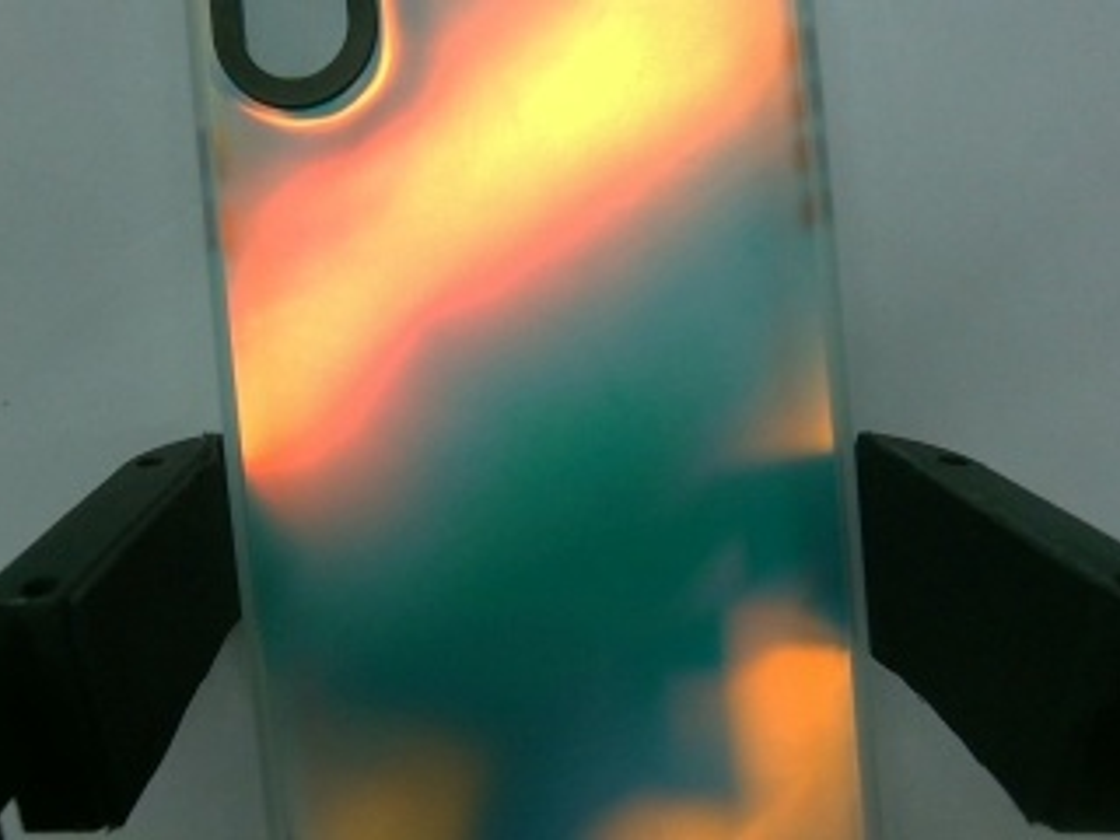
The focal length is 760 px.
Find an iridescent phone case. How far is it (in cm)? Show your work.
Pixel: (523, 435)
Endpoints: (230, 431), (842, 407)
Apparent span = sqrt((842 - 230)^2 + (431 - 407)^2) = 612 px
Real span: about 7.1 cm
Distance = focal length * real span / apparent span = 760 * 7.1 / 612 = 8.8 cm
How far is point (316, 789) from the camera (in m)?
0.086
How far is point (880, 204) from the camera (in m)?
0.102
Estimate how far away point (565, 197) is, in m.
0.086
